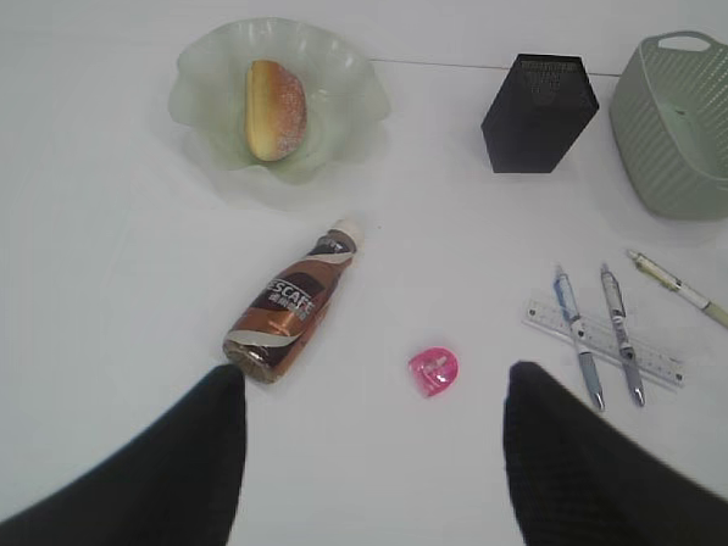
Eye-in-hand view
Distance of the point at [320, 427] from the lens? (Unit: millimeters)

Roughly 507 millimeters from the viewpoint.

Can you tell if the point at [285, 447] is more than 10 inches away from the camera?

Yes.

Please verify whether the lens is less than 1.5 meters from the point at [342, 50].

Yes.

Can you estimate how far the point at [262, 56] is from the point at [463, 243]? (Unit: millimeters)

Roughly 299 millimeters.

